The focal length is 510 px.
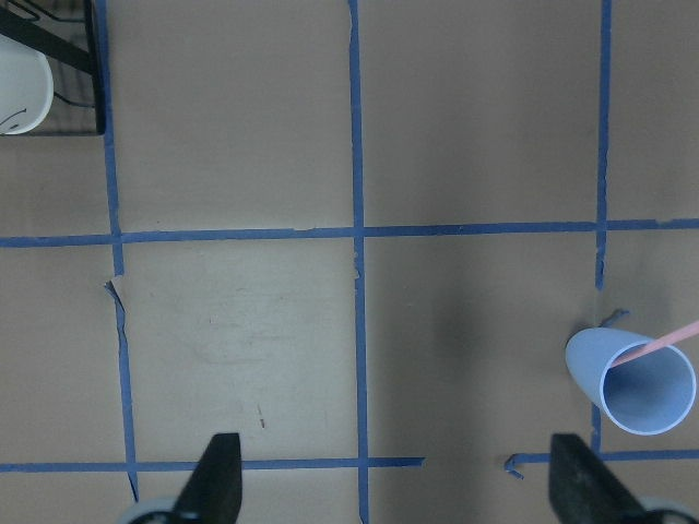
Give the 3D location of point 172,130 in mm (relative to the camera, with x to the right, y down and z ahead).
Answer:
(-176, -131, 496)

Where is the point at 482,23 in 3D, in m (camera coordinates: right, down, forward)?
(0.124, -0.230, 0.484)

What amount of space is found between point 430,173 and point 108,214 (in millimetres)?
322

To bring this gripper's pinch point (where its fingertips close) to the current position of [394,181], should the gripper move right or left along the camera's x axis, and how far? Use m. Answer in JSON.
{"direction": "right", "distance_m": 0.029}

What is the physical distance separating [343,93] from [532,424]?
1.265ft

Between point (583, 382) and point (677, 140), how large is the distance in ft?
0.842

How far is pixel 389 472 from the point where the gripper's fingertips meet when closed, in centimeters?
40.3

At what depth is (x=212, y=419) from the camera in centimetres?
52.5

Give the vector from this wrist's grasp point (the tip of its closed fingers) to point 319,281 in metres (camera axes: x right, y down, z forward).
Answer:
(-0.046, -0.040, 0.350)

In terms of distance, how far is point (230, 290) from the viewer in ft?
1.678

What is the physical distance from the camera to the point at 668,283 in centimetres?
50.8

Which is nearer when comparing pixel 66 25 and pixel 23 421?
pixel 66 25

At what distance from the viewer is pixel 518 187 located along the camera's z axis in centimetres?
50.0

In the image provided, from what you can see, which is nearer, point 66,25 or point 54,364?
point 66,25

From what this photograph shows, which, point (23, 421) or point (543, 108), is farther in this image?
point (23, 421)

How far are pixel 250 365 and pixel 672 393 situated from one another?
38.8 cm

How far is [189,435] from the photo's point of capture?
526 mm

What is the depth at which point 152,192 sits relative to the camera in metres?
0.502

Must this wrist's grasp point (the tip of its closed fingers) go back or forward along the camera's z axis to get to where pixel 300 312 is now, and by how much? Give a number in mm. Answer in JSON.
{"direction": "forward", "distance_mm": 353}

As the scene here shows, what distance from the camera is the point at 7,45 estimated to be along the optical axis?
0.373m

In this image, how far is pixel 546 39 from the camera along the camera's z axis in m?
0.486

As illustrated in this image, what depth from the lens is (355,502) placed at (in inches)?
20.97

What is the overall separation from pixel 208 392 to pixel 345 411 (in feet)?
0.469

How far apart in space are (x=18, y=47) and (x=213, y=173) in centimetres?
18.2

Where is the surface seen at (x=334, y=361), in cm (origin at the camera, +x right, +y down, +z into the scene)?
(-1.8, 10.0, 51.8)
